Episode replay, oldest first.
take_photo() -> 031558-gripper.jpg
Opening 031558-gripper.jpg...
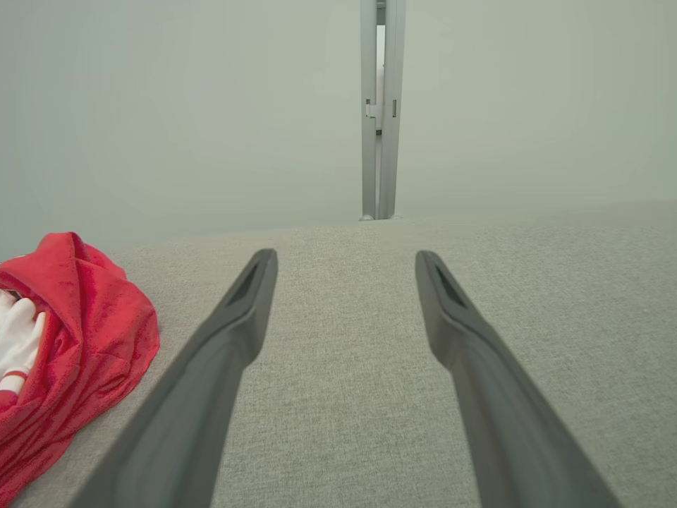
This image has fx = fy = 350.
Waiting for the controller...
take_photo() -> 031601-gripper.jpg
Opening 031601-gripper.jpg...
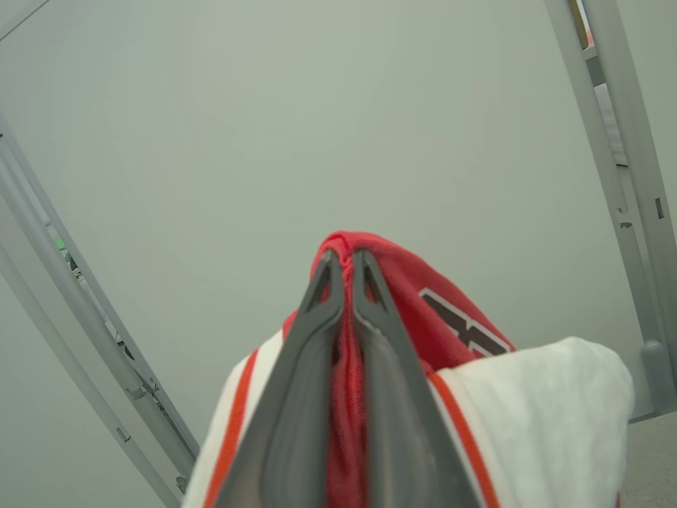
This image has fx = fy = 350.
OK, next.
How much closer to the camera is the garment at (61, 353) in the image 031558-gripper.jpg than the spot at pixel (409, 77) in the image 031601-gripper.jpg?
32.7 centimetres
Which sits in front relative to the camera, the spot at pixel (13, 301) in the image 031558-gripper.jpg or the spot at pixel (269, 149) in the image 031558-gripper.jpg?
The spot at pixel (13, 301) in the image 031558-gripper.jpg
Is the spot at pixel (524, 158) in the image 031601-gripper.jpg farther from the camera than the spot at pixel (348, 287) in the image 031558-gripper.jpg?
Yes
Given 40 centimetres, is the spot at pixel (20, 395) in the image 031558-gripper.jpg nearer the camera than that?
Yes
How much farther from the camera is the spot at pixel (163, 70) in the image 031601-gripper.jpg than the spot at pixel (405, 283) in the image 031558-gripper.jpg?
25.7 centimetres
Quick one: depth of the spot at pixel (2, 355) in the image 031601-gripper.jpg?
58.8 centimetres
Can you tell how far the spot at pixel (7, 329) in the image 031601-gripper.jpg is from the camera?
58.7 centimetres
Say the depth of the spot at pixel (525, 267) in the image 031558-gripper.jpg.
36.6 centimetres
